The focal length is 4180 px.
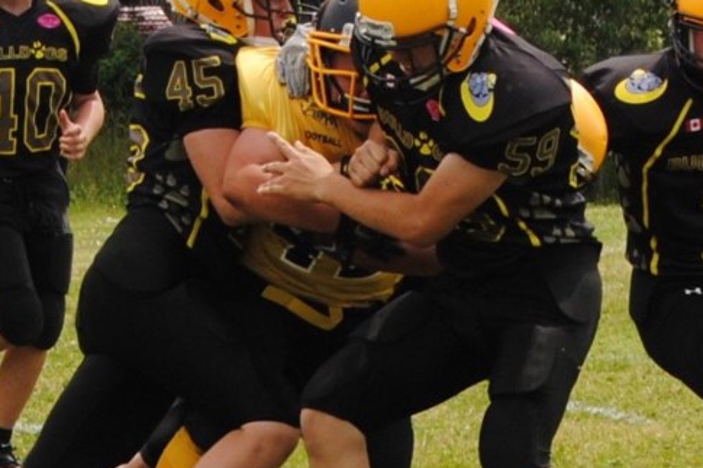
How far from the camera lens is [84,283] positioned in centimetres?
966

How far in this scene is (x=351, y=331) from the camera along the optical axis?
31.6 feet

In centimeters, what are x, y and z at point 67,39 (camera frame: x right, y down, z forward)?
(-91, -62, 1348)

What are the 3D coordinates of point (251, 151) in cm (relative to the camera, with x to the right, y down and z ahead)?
(-21, -18, 898)

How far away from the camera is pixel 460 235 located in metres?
9.07

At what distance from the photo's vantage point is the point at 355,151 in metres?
9.08

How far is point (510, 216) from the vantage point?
8921 mm

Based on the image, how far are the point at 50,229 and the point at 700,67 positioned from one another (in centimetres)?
417

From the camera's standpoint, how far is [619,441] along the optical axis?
47.9ft

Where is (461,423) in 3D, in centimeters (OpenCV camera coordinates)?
(40, 70, 1532)

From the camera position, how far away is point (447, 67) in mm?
8649

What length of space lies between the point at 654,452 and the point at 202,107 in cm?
524

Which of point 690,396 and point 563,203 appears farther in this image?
point 690,396

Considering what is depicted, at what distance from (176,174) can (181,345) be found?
52cm

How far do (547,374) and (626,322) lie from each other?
1166 centimetres

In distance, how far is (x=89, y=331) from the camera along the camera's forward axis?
9.49 m

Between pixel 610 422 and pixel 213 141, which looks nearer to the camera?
pixel 213 141

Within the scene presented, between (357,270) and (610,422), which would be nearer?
(357,270)

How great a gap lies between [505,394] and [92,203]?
32614mm

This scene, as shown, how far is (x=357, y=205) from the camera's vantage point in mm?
8777

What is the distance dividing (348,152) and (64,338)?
10946 mm
